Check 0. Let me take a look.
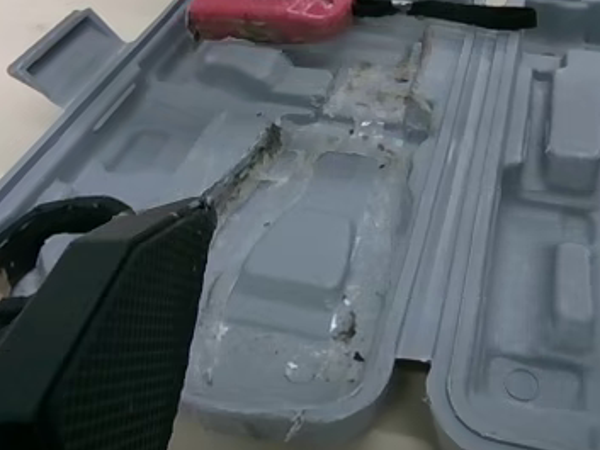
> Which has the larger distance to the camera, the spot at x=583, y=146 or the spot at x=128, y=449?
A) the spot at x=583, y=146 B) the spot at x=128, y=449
A) the spot at x=583, y=146
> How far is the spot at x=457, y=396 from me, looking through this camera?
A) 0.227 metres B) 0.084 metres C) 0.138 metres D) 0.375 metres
C) 0.138 metres
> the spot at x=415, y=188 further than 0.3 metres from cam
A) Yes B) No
B) No
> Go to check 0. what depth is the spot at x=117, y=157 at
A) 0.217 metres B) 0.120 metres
A) 0.217 metres
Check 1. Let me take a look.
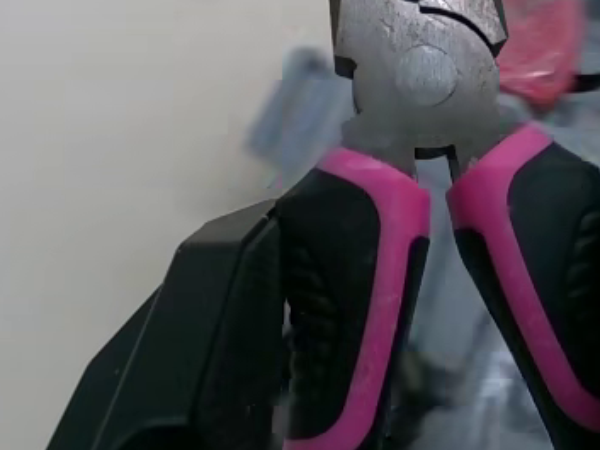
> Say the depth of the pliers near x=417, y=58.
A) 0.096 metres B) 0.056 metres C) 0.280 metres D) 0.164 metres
A) 0.096 metres
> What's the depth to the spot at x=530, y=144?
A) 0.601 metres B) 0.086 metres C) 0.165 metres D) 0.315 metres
B) 0.086 metres
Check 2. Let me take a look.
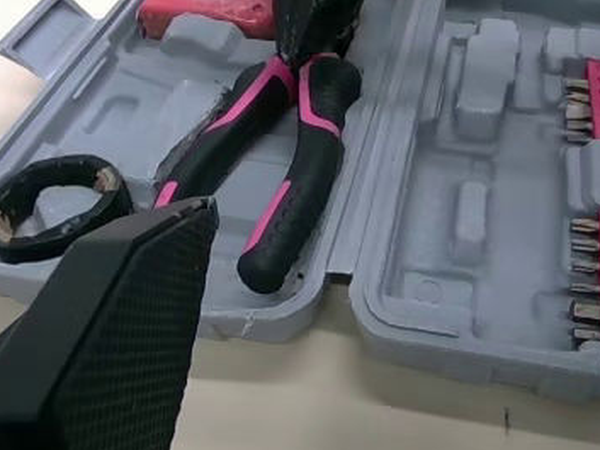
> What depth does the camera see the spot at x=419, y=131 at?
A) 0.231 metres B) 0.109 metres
A) 0.231 metres
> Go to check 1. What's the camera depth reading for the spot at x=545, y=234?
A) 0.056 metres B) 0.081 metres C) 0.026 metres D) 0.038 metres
B) 0.081 metres
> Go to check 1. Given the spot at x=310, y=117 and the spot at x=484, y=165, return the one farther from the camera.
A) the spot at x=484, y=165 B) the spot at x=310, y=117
B) the spot at x=310, y=117
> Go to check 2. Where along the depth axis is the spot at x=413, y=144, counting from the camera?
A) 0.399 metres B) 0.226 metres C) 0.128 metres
B) 0.226 metres
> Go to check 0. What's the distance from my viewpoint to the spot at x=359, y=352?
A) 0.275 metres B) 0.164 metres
B) 0.164 metres
